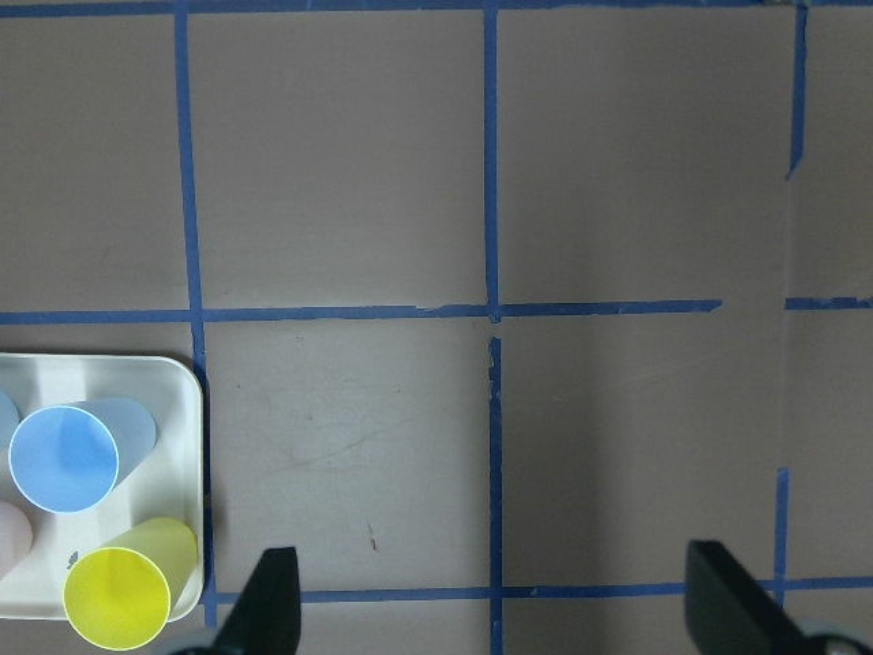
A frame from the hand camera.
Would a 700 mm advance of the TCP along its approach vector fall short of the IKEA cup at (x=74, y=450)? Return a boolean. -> False
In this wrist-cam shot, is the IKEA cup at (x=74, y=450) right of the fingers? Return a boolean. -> False
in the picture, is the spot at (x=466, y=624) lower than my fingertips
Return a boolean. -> True
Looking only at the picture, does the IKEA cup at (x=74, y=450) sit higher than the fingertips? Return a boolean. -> True
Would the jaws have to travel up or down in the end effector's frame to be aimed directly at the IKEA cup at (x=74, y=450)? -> Down
